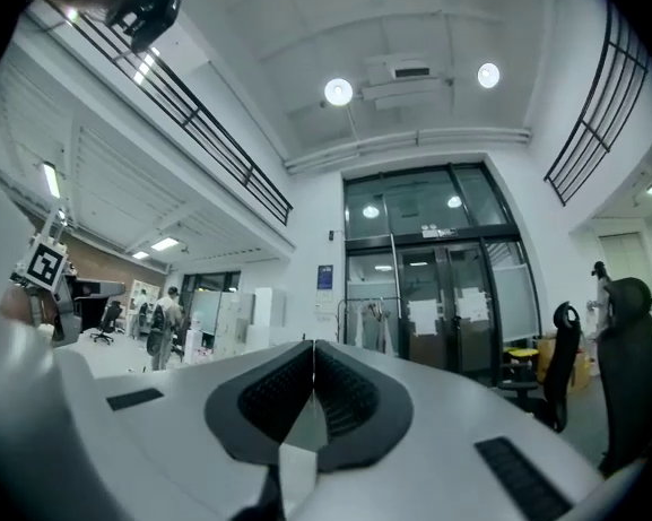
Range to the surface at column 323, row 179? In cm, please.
approximately 379.2 centimeters
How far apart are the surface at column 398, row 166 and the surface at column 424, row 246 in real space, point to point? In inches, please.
approximately 77.3 inches
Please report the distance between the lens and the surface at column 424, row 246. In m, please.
approximately 2.762 meters
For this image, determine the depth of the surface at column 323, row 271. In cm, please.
approximately 297.8 centimeters
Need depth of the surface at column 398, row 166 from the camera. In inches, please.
approximately 134.4 inches
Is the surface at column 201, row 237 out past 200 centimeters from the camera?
yes
